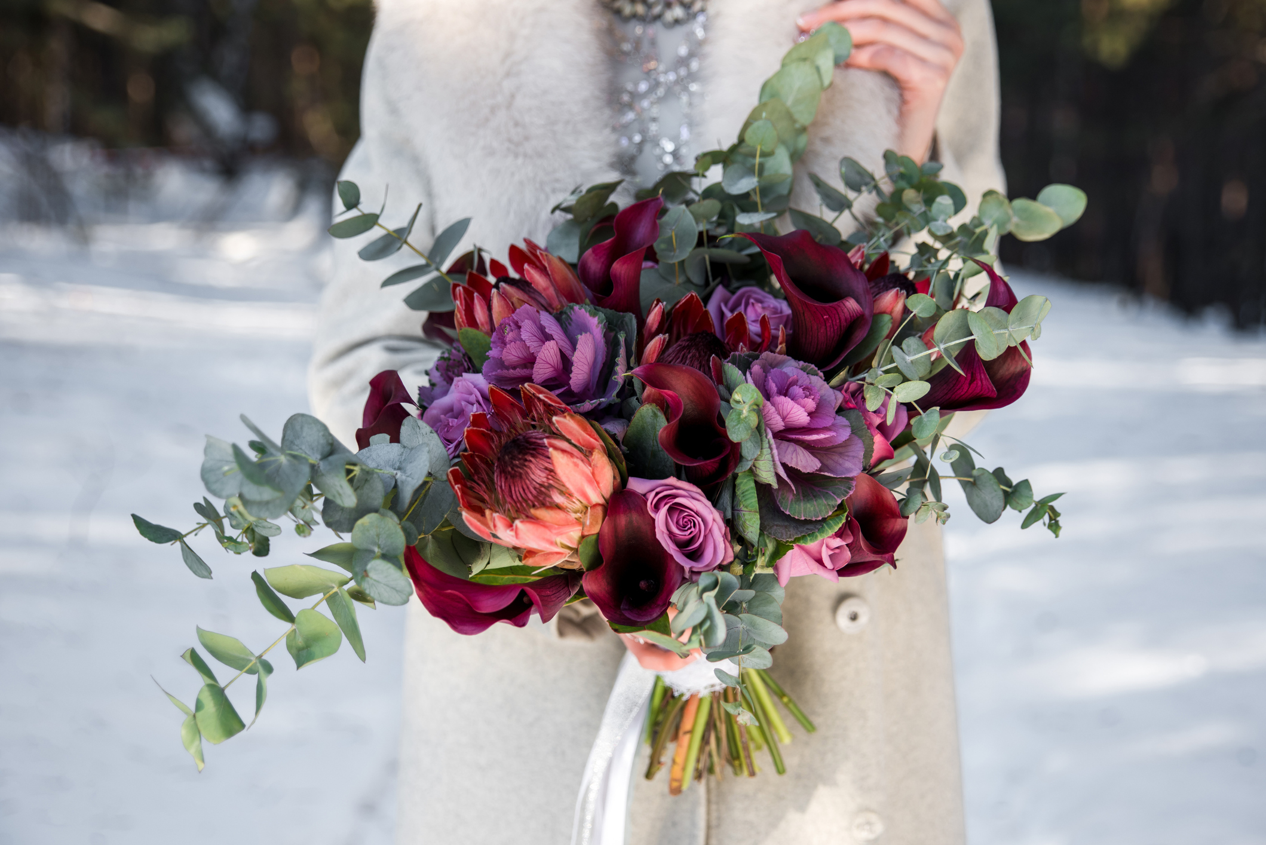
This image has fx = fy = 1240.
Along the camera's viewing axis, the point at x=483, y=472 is 27.2 in out.
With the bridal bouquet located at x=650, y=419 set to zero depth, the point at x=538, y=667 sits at 12.7 in.
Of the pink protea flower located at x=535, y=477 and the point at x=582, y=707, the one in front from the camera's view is the pink protea flower located at x=535, y=477.
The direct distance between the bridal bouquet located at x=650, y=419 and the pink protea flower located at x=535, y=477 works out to 2.9 in.
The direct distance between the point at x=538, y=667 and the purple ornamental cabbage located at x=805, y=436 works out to 16.9 in.
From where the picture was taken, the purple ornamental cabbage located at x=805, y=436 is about 26.5 in away.
